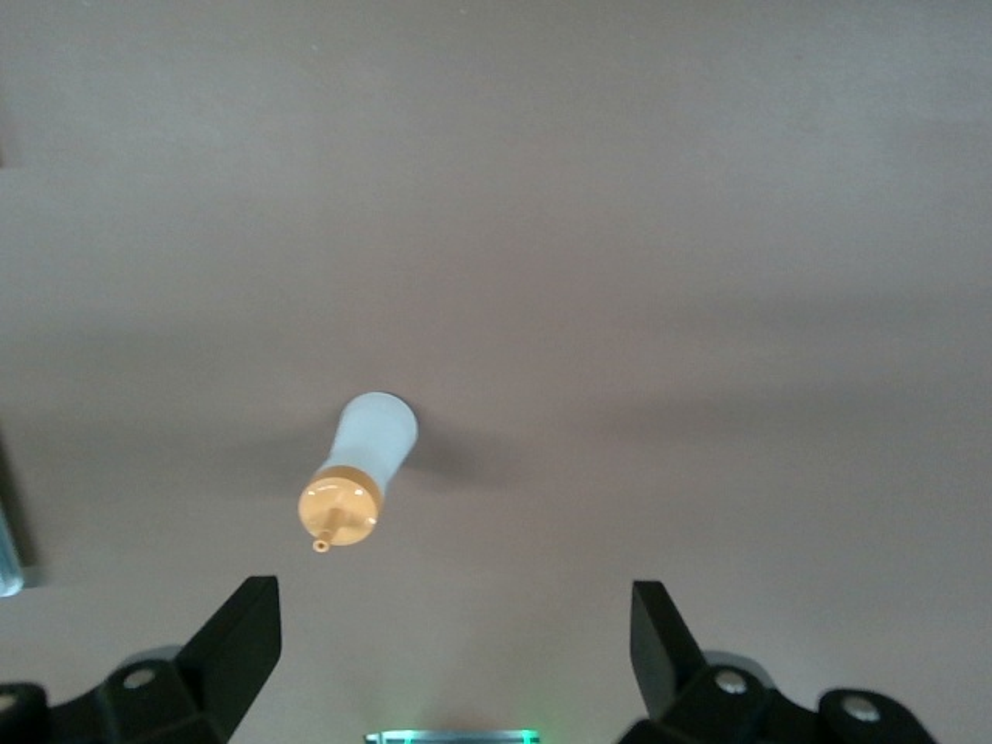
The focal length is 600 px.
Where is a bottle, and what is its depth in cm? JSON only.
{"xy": [343, 496], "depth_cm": 40.5}
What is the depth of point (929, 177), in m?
0.49
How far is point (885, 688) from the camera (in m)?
0.64
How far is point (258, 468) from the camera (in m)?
0.57
